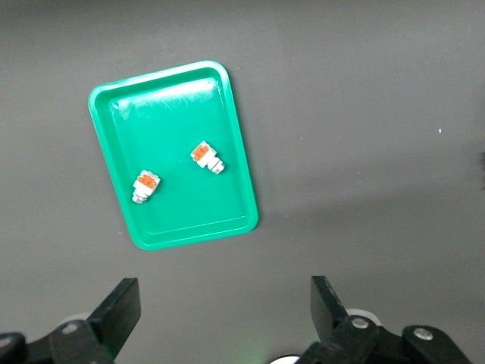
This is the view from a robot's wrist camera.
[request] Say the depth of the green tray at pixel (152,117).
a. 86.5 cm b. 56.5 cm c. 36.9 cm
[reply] b.
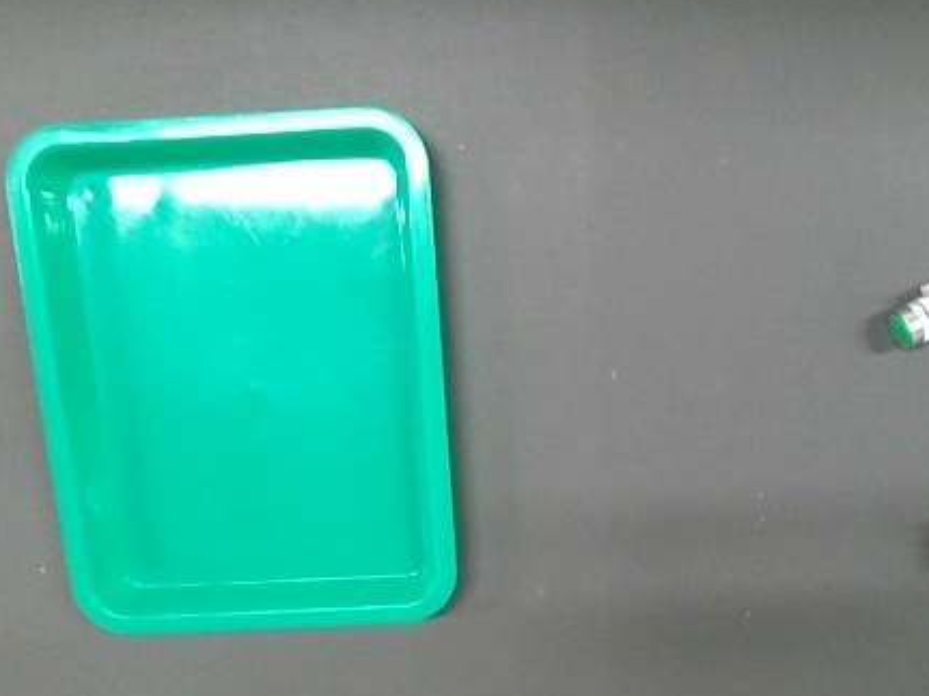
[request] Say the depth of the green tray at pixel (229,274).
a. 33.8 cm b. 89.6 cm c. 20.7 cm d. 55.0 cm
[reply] d.
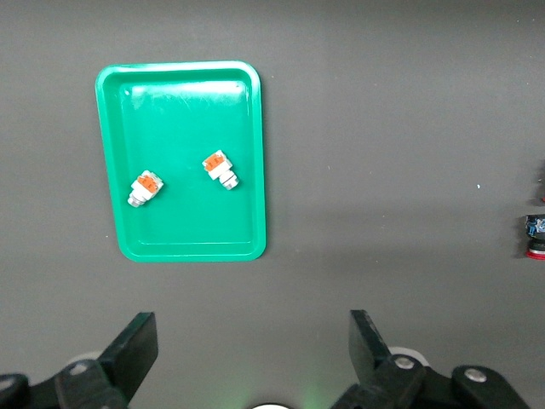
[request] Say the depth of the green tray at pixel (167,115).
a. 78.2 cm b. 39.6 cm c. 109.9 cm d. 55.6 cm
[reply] d.
